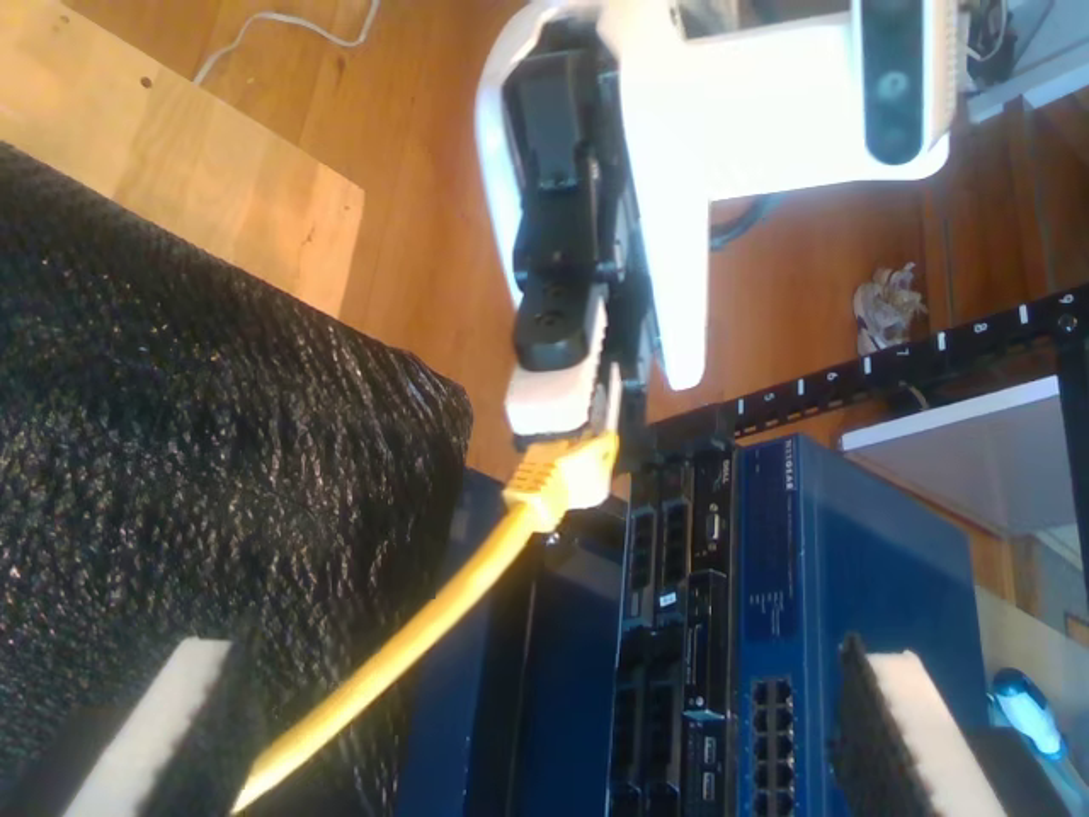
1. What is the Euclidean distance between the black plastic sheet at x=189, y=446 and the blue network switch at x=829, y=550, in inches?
14.4
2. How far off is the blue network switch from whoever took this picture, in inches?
23.8
